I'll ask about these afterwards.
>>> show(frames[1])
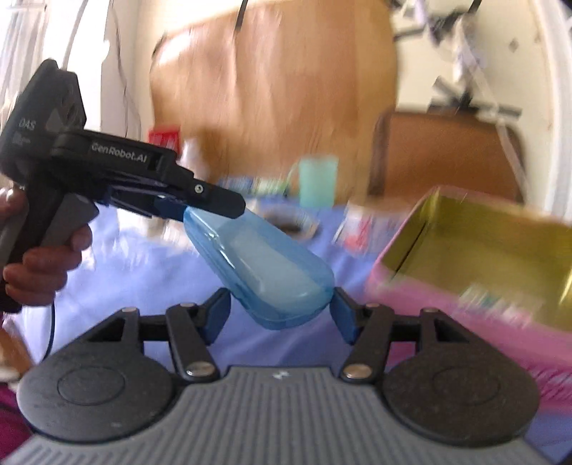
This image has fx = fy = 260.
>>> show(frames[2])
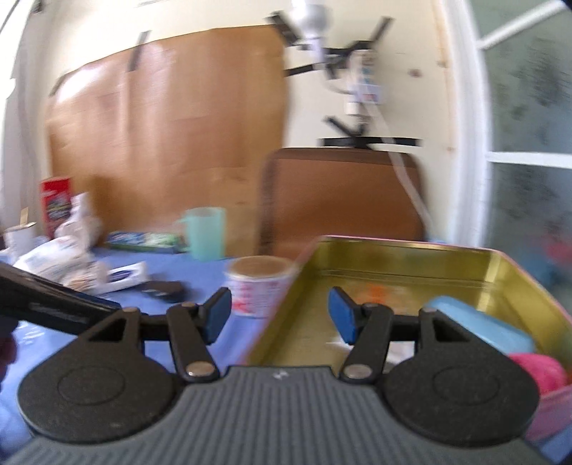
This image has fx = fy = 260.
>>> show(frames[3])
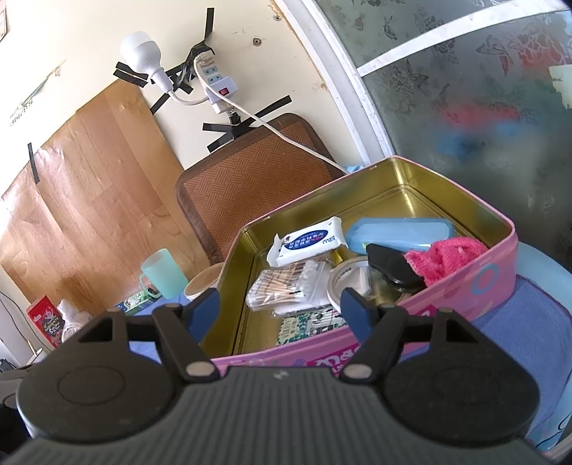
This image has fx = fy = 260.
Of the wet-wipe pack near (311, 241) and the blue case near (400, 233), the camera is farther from the wet-wipe pack.
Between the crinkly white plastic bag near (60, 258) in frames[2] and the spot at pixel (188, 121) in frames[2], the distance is 41 cm.
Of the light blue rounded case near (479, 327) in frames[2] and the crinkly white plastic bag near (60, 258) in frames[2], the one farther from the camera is the crinkly white plastic bag.
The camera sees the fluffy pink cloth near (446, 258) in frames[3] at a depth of 19 cm.
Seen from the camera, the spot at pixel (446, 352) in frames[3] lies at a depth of 5 cm.
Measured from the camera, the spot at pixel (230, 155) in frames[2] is 58 cm away.
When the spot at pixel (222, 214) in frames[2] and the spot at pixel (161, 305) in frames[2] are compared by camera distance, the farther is the spot at pixel (222, 214) in frames[2].
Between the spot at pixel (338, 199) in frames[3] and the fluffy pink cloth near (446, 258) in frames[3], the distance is 28 cm.
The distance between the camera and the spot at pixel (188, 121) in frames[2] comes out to 56 cm.
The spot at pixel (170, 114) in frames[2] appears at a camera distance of 56 cm.
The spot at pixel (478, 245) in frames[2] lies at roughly 49 cm from the camera.
